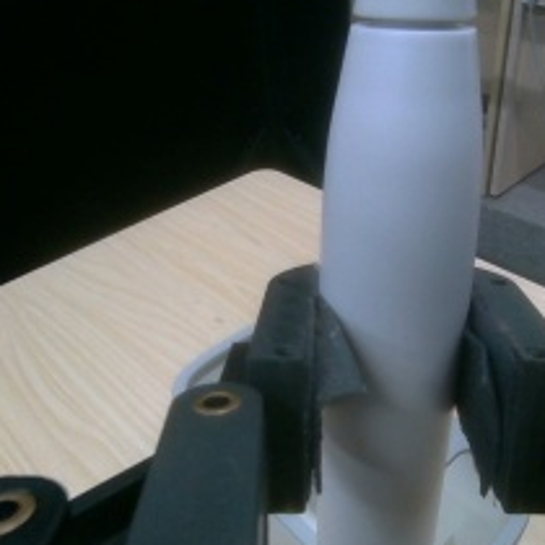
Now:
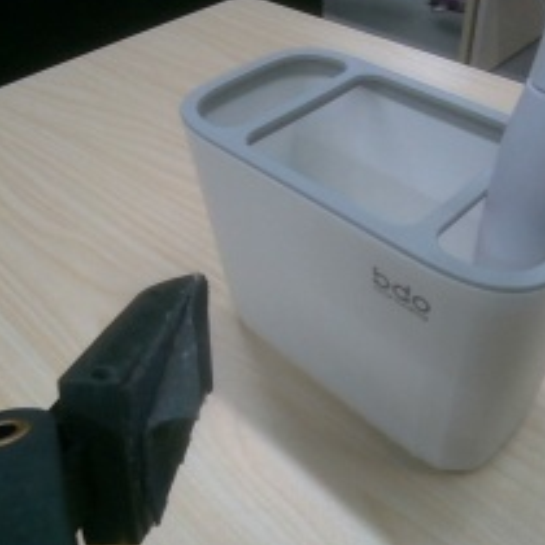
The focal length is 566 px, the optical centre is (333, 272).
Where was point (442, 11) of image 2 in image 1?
hidden
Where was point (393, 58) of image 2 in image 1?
hidden
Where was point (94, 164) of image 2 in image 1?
[116, 353]
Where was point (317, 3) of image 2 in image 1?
hidden
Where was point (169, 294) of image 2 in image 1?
on the gripper
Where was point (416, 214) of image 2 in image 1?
hidden
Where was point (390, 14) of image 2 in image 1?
hidden
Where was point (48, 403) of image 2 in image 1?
out of view
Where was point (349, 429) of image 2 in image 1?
out of view
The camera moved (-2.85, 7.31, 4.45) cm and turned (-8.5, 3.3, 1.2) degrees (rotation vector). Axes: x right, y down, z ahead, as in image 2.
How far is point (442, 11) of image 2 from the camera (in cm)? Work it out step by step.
Same point in image 1: hidden, so can't triangulate
Estimated depth ≈ 214.8 cm
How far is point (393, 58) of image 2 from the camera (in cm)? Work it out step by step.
Same point in image 1: hidden, so can't triangulate
Estimated depth ≈ 47.8 cm
